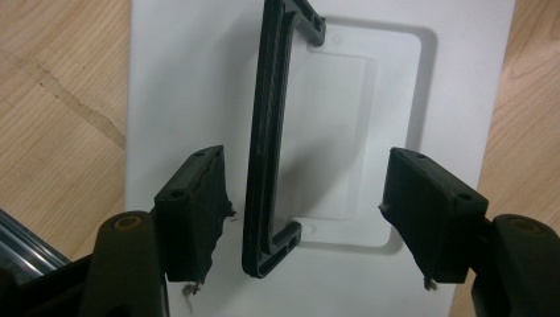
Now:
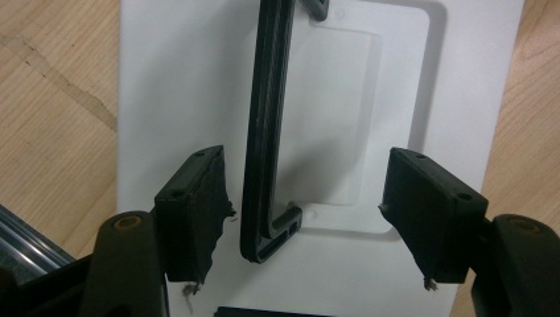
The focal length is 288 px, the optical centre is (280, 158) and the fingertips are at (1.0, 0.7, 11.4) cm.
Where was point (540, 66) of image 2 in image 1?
[530, 85]
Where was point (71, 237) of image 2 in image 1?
[80, 249]
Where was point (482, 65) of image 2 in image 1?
[472, 86]
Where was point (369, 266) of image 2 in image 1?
[367, 278]
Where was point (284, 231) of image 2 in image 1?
[284, 247]
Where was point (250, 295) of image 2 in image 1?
[249, 305]
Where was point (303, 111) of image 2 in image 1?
[304, 117]
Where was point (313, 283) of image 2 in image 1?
[313, 295]
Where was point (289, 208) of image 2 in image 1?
[289, 223]
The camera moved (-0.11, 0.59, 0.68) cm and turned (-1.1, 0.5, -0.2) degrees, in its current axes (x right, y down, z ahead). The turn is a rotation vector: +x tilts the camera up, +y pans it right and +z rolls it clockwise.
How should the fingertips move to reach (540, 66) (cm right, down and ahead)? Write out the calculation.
Match in image 1: (530, 85)
Lens distortion: small
Without the rotation = (530, 85) rotated by (1.1, -0.5, 0.2) degrees = (527, 81)
Shift in y = 81 - 66 = 15 px
Pixels from centre = 81 - 158 = -77 px
Depth = (focal length × move down - pixels from centre × move ahead) / shift = (288 × 0.59 - (-77) × 0.68) / 15 = (169.92 - (-52.36)) / 15 = 222.28 / 15 = 14.8 cm
Right of the camera ≈ 13.5 cm
Down from the camera ≈ -4.8 cm
From the fingertips = (right, down, depth) - fingertips = (13.5, -4.8, 14.8) - (1.0, 0.7, 11.4) = (12.5, -5.5, 3.4) cm
Is that point where the fingertips would close? no
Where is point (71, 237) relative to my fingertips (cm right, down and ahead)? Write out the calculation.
Match in image 1: (80, 249)
Lens distortion: small
Without the rotation = (80, 249) rotated by (1.1, -0.5, 0.2) degrees = (77, 243)
Shift in x = 77 - 71 = 6 px, too small to triangulate
Depth by eye ≈ 16.9 cm
Right of the camera ≈ -12.4 cm
Down from the camera ≈ 4.7 cm
From the fingertips = (right, down, depth) - fingertips = (-12.4, 4.7, 16.9) - (1.0, 0.7, 11.4) = (-13.4, 4.0, 5.5) cm
Is that point where the fingertips would close? no
